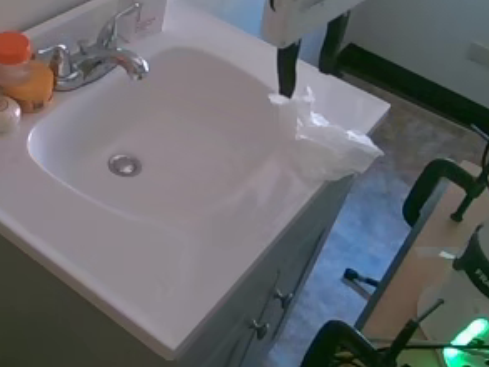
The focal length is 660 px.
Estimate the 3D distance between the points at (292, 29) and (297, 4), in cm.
3.2
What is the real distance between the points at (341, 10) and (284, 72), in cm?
10.7
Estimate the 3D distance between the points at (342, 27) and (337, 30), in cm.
1.1
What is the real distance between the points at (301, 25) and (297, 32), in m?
0.009
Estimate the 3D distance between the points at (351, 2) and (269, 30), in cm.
14.9
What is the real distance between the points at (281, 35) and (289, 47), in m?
0.051
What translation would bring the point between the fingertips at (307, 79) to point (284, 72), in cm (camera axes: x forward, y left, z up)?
-4.7, 4.2, 0.3
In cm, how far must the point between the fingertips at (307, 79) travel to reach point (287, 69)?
6.9
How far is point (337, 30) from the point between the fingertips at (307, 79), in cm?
7.6
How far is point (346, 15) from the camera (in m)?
0.889
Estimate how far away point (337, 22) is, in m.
0.887
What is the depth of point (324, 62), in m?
0.936
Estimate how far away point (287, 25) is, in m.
0.784
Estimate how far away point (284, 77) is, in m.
0.880
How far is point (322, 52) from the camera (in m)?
0.930
